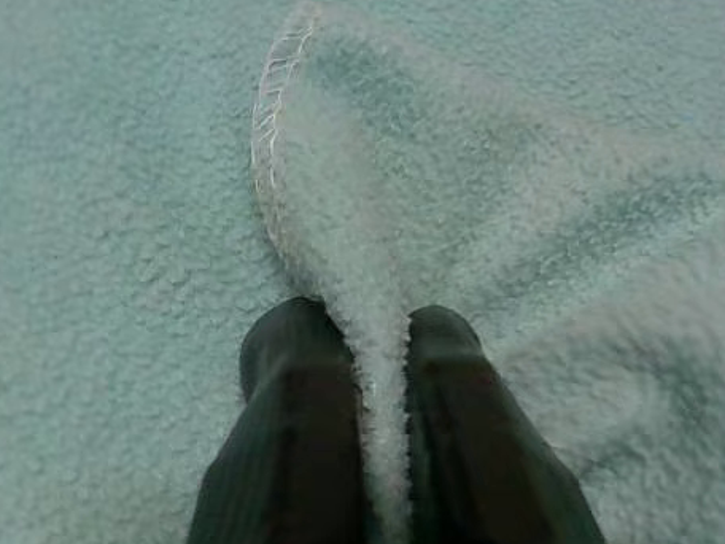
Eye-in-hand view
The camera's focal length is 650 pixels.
(1) So how far away from us is the blanket at pixel (326, 194) in this picture in cm?
Solution: ~9.5cm.
(2) From the camera, how far is pixel (501, 296) in cm?
Solution: ~9.9cm.
(3) I want to know how far pixel (609, 395) is from the camera. I need it in cm.
Solution: ~8.7cm.
(4) Which is nearest the camera out of pixel (538, 29) and pixel (633, 442)?
Solution: Pixel (633, 442).
(5) Could you estimate how far pixel (535, 450) is from the camera in cm?
Solution: ~6.5cm.
(6) what depth is pixel (504, 62) at
I need it in cm.
Solution: ~12.1cm.
